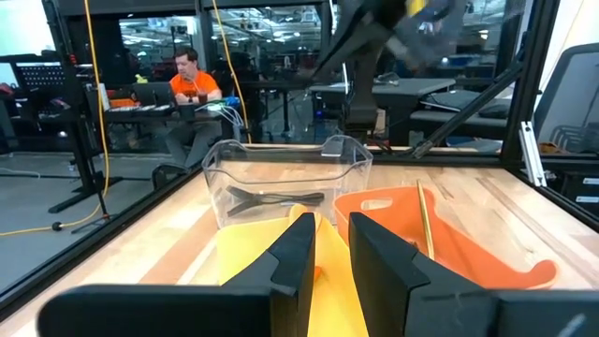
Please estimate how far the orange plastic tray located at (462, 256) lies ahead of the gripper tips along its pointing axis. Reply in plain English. The along-axis distance from the fingertips to the orange plastic tray located at (462, 256) works out to 0.201 metres.
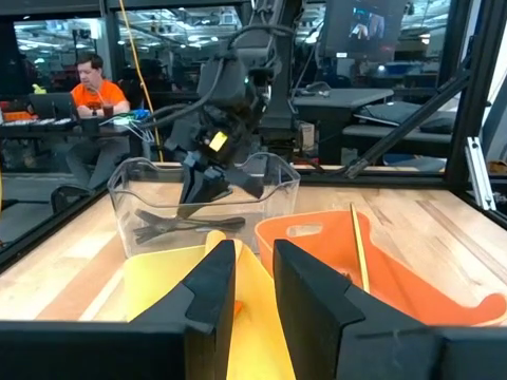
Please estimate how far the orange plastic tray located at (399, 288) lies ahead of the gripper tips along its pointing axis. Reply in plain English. The along-axis distance from the fingertips to the orange plastic tray located at (399, 288) works out to 0.204 metres.
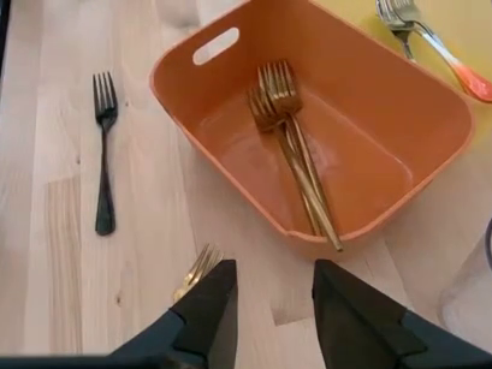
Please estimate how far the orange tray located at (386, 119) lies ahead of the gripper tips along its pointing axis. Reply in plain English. The along-axis distance from the fingertips to the orange tray located at (386, 119) works out to 0.221 metres.
